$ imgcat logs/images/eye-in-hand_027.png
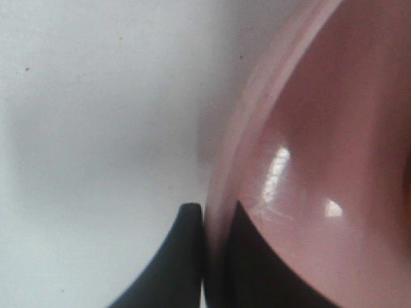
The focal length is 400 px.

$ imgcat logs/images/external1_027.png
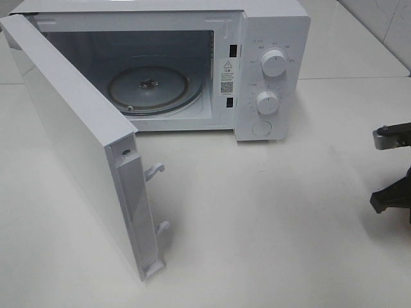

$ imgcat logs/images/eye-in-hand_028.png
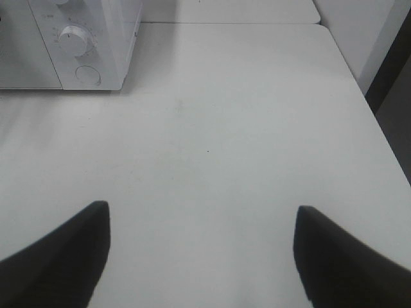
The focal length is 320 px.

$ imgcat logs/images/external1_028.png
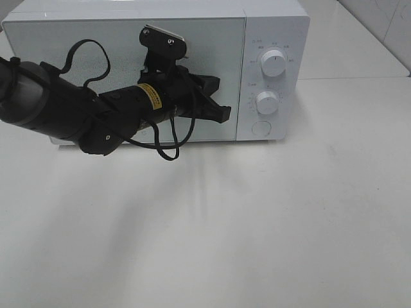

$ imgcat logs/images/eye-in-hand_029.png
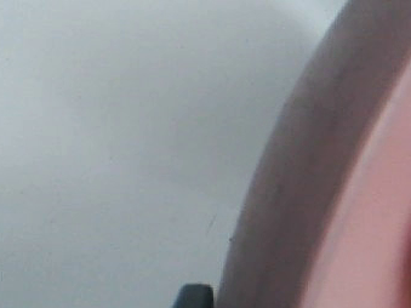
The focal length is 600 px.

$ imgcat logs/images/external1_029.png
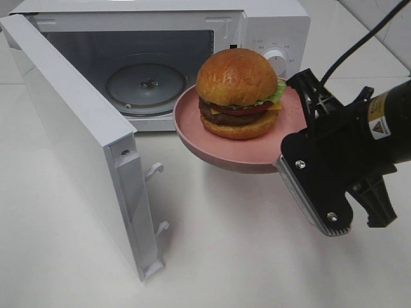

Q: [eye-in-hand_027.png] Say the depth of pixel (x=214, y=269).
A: 93mm.
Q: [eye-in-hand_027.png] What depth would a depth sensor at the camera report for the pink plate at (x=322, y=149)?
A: 135mm.
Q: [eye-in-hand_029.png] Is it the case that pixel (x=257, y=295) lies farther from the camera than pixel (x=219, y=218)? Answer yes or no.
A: No.
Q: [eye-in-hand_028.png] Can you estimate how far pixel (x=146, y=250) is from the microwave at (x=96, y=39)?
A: 287mm.
